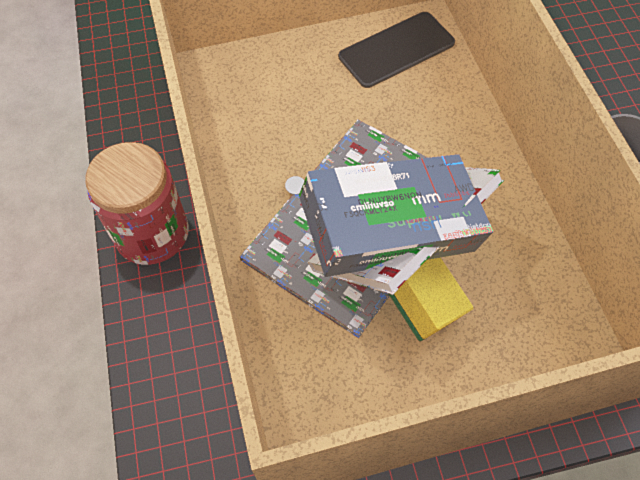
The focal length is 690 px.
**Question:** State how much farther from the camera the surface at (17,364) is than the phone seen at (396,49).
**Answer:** 0.684 m.

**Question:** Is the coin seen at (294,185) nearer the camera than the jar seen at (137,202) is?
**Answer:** No.

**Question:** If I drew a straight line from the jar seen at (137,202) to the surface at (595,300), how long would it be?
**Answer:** 0.492 m.

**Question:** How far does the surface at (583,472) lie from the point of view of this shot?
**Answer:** 1.468 m.

